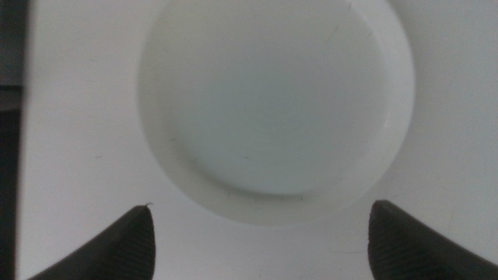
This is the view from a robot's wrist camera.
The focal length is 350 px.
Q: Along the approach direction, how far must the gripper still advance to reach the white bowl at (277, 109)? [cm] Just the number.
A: 14.2
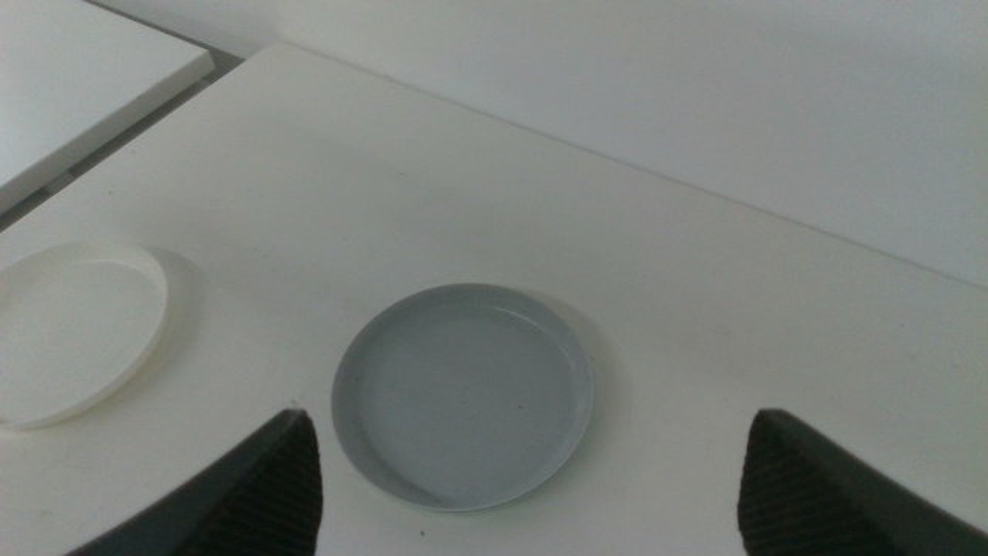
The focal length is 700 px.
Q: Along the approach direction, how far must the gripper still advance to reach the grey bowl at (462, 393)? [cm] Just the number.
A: 35.4
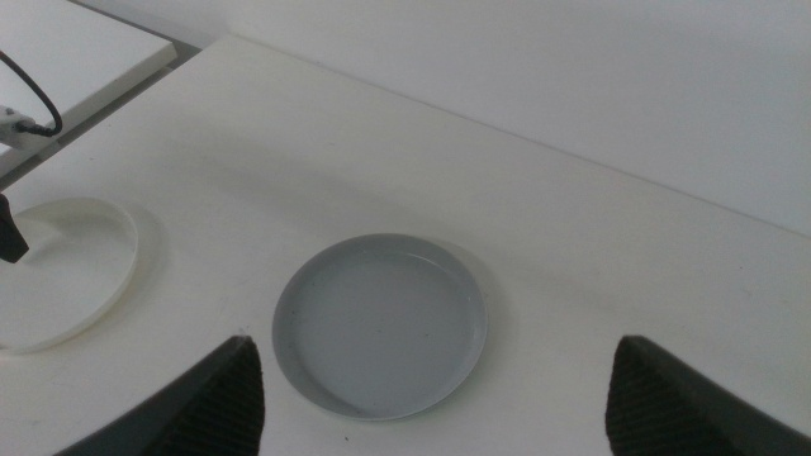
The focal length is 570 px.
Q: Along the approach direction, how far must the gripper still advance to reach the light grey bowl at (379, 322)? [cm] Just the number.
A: 35.5
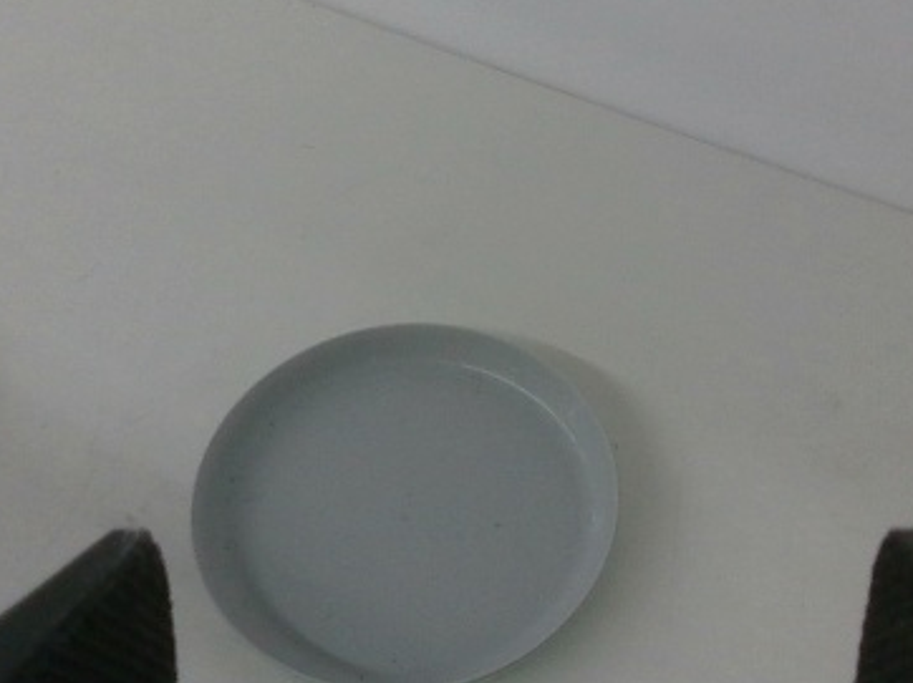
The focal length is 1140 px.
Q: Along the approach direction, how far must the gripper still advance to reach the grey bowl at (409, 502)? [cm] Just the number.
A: 35.3
